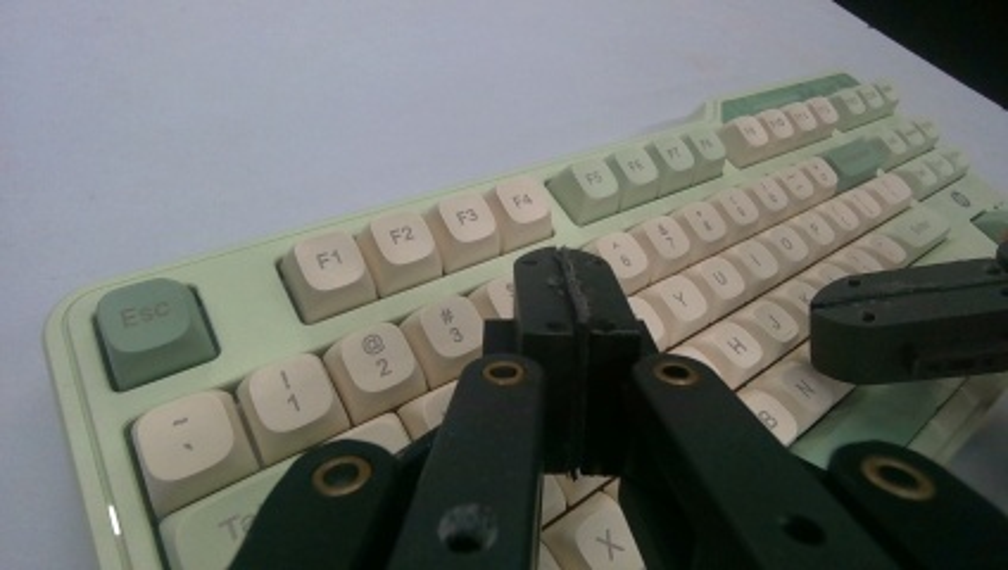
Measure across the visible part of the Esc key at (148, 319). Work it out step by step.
Physical span ≈ 1.9 cm
Edges: (136, 282), (166, 373)
Span in the image = sqrt((166 - 136)^2 + (373 - 282)^2) = 96 px
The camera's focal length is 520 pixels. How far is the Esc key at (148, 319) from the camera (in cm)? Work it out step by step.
Depth = focal length * physical span / span in the image = 520 * 1.9 / 96 = 10.3 cm
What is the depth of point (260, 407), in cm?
9.9
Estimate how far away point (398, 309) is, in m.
0.13
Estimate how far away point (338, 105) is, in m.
0.22
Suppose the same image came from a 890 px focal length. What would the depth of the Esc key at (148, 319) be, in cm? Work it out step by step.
Depth = focal length * physical span / span in the image = 890 * 1.9 / 96 = 17.6 cm
